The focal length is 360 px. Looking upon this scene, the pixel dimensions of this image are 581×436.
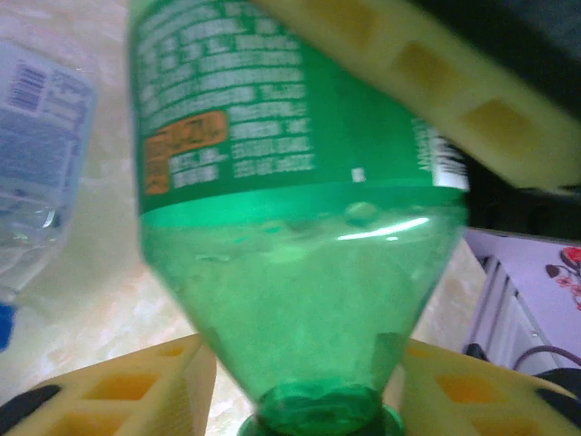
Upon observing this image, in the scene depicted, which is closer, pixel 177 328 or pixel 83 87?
pixel 83 87

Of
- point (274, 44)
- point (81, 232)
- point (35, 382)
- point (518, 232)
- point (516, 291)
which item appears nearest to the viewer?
point (274, 44)

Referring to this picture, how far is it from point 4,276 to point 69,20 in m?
0.200

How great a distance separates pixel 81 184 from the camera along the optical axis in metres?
0.225

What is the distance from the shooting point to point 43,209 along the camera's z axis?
0.517 feet

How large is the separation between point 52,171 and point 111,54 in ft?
0.510

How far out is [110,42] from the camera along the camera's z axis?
0.915ft

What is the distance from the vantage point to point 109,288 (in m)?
0.212

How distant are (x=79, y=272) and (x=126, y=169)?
0.078m

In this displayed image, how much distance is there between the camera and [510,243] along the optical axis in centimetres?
58.5

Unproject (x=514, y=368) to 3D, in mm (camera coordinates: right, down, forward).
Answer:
(316, 212, 498)

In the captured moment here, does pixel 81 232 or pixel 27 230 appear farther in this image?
pixel 81 232

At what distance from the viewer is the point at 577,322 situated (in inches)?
22.27

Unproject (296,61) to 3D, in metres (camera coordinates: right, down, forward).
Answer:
(0.001, -0.021, 0.048)

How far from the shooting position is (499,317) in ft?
1.719

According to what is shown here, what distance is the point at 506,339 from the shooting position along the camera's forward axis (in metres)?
0.510

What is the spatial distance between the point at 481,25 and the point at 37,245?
0.179 m

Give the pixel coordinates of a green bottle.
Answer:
(300, 218)
